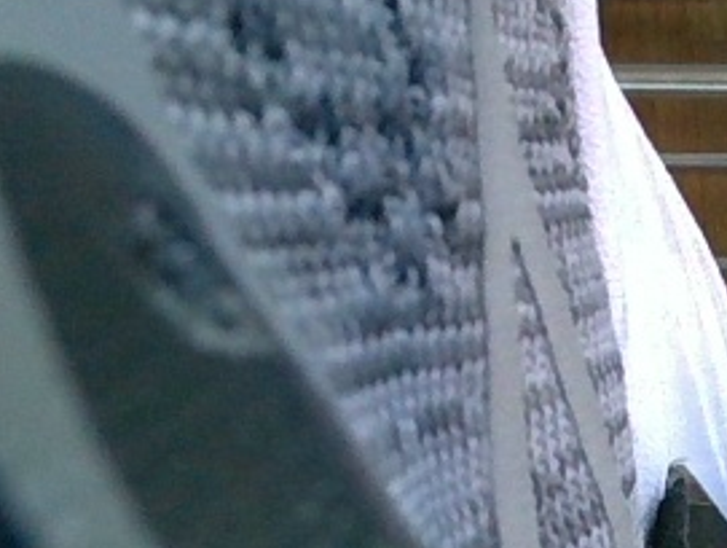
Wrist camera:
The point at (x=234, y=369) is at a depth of 2.2 inches.
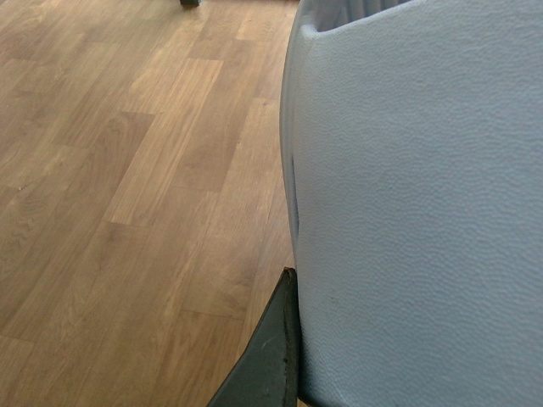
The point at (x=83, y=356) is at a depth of 19.8 inches.
